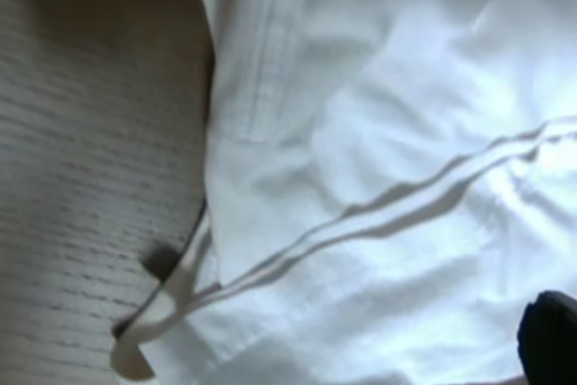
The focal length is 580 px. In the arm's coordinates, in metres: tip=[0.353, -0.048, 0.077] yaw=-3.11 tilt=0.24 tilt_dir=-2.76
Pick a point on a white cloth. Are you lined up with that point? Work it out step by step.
White cloth: pixel (464, 92)
Where the gripper would land: (185, 127)
Offset right in the picture ≈ 0.083 m
Offset up in the picture ≈ 0.011 m
Picture right, in the arm's axes = (cos(yaw), sin(yaw)) = (cos(-3.11), sin(-3.11)) = (-1.000, -0.032)
Picture up, in the arm's axes = (-sin(yaw), cos(yaw)) = (0.032, -1.000)
Move = offset right × picture right + offset up × picture up = 0.083 × (-1.000, -0.032) + 0.011 × (0.032, -1.000) = (-0.083, -0.014) m
New position = tip + move = (0.353, -0.048) + (-0.083, -0.014) = (0.270, -0.062) m
Distance to move = √((-0.083)² + (-0.014)²) = 0.084 m
Lined up (within 0.02 m)? 0.084 ≥ 0.02, so no
